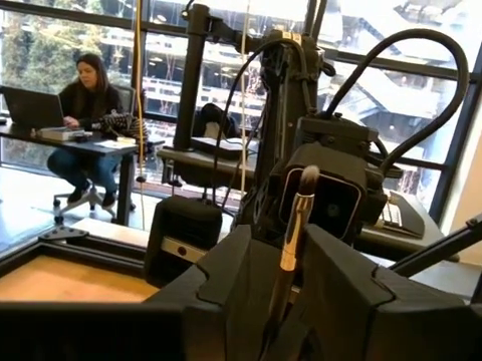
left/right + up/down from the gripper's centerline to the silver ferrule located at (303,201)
The move is 8 millimetres to the right and 14 millimetres up.
